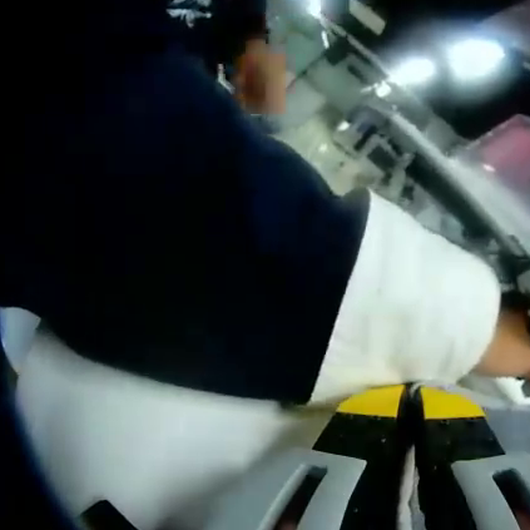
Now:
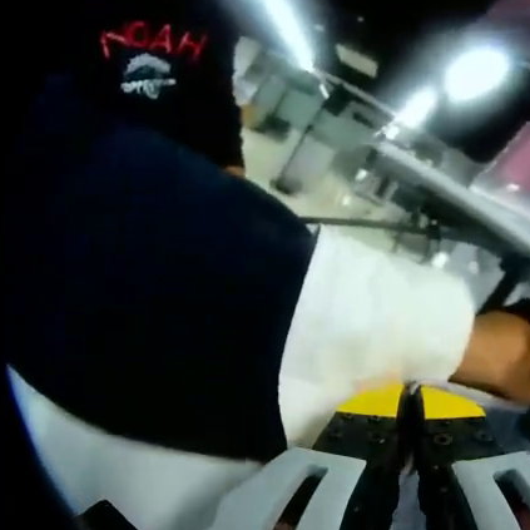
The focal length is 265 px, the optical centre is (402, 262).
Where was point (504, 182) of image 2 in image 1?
[481, 161]
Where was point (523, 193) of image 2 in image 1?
[496, 175]
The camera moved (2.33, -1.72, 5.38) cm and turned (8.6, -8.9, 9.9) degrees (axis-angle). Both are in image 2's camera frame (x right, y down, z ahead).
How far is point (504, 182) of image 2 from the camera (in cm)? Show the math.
In image 1: (481, 161)
Lens distortion: too large to triangulate
Depth by eye ~ 45.1 cm
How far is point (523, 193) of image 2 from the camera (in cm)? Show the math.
In image 1: (496, 175)
Lens distortion: too large to triangulate
Depth by eye ~ 38.8 cm
